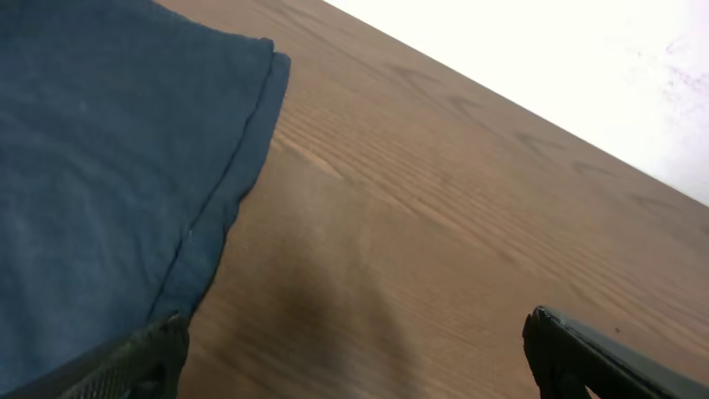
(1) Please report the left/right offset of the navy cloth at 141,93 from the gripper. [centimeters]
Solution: Left 17.2 centimeters
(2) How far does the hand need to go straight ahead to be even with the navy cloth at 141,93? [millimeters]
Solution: 222 millimeters
